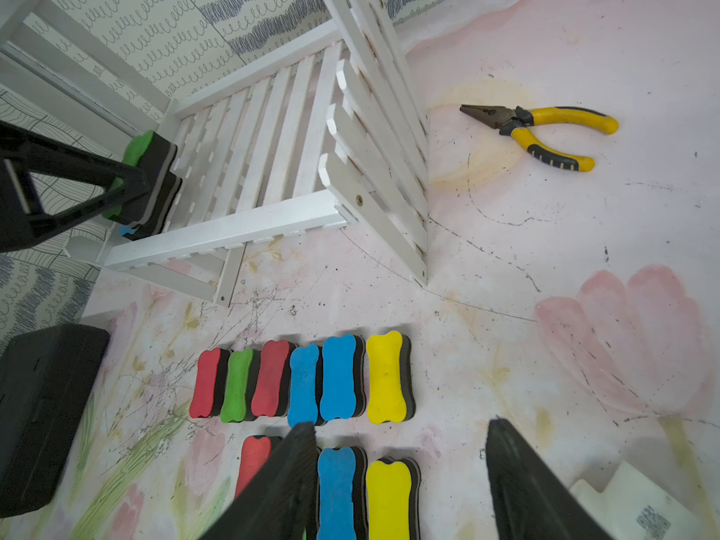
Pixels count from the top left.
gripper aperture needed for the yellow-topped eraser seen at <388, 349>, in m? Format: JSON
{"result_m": 0.036}
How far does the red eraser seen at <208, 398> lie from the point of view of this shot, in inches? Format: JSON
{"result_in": 13.5}
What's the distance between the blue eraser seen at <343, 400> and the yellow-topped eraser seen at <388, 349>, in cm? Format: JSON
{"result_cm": 5.9}
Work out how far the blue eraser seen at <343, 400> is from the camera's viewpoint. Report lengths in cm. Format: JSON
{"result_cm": 27.4}
